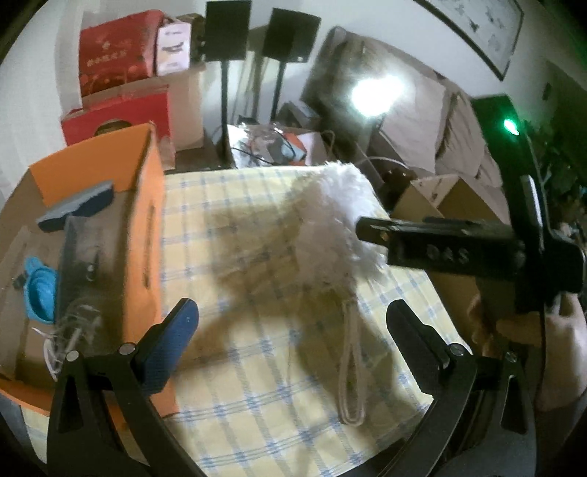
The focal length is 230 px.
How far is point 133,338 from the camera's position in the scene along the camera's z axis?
9.3cm

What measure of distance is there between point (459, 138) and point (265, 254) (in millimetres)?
1403

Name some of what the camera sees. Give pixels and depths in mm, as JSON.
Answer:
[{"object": "thin looped handle", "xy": [351, 371], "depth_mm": 185}]

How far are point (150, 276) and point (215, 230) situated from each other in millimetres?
107

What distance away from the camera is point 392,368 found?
19.0 cm

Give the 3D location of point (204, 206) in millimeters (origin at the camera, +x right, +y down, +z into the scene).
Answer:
(-113, -39, 276)

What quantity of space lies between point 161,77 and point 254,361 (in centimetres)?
66.2

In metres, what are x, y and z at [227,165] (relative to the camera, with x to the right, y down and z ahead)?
(-0.181, -0.201, 0.597)

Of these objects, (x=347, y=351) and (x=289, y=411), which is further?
(x=347, y=351)

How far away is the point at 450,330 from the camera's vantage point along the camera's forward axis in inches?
8.94

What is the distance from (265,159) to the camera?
62.4cm

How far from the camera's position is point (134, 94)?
1.225 ft

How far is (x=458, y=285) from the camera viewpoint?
0.870ft

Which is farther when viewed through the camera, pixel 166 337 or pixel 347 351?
pixel 347 351

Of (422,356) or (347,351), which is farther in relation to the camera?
(347,351)

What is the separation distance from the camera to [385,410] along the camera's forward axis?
15.9 cm

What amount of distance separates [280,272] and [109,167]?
10.47 inches

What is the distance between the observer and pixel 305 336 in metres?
0.202
